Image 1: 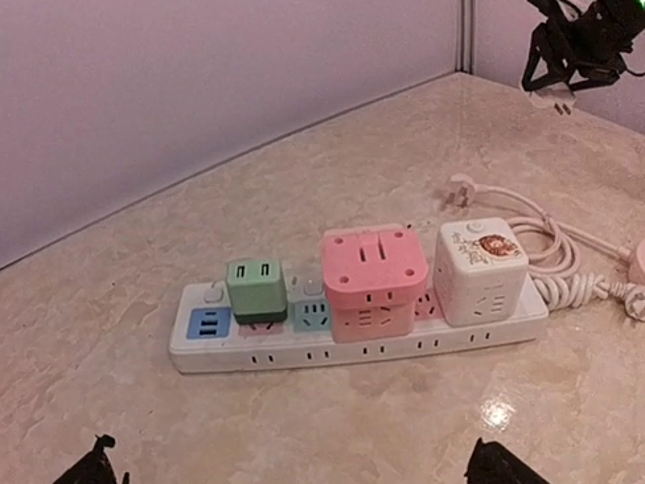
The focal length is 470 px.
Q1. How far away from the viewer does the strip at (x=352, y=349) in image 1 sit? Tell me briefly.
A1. Around 34.2 centimeters.

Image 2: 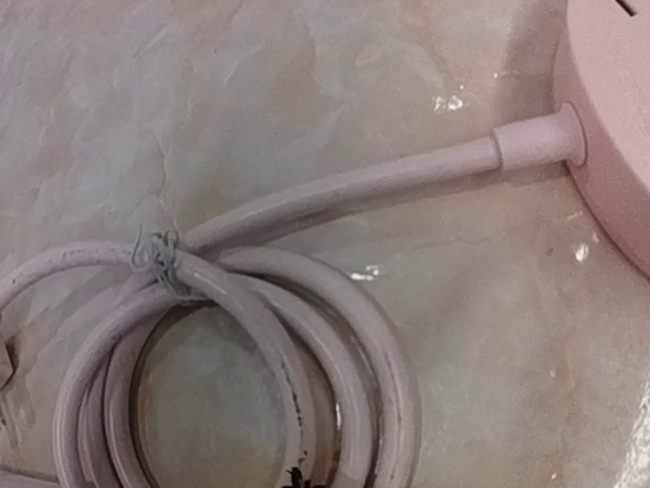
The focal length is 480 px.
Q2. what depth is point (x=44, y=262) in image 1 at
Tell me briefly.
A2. Around 48.4 centimeters.

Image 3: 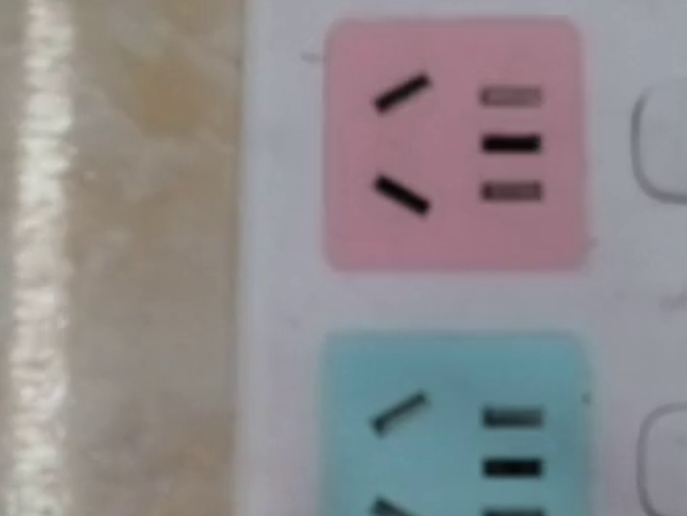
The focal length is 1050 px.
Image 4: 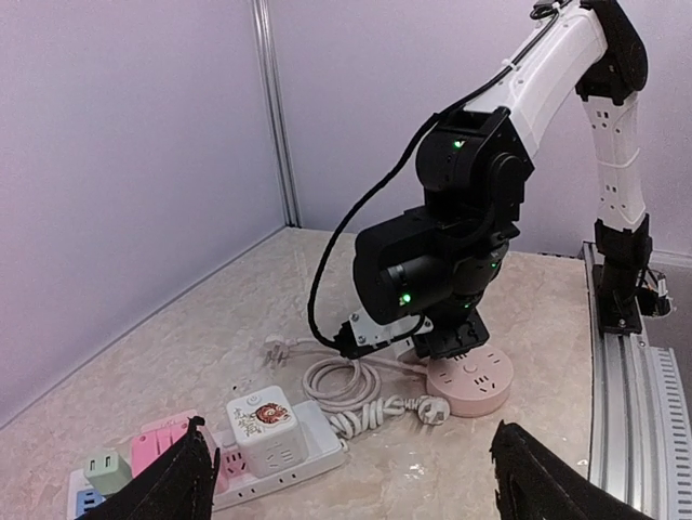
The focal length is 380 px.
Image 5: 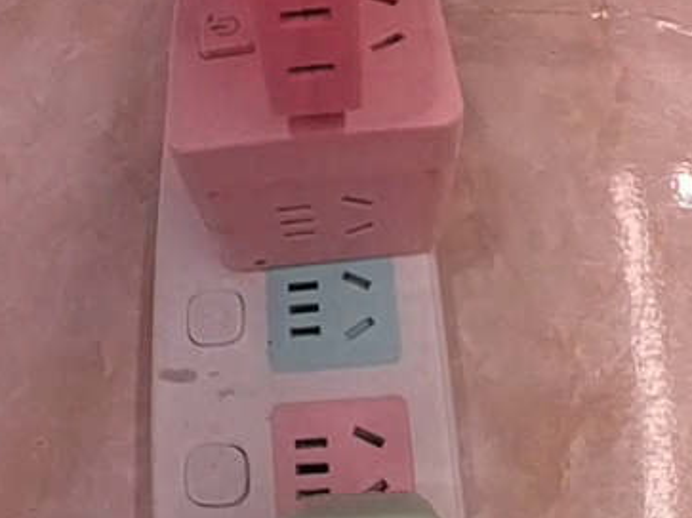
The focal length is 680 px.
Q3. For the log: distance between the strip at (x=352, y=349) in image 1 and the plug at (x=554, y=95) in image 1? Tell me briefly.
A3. Around 39.6 centimeters.

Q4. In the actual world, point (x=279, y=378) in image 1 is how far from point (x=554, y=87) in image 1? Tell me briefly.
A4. It's about 44.6 centimeters.

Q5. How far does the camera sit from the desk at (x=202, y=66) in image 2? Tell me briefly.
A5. Maybe 14.8 centimeters.

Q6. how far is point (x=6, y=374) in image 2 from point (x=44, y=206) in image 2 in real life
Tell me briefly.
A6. That's roughly 6.4 centimeters.

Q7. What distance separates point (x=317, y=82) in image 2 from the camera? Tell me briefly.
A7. Point (x=317, y=82) in image 2 sits about 13.2 centimeters away.

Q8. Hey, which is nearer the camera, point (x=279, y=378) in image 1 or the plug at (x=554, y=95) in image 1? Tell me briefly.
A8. Looks like point (x=279, y=378) in image 1.

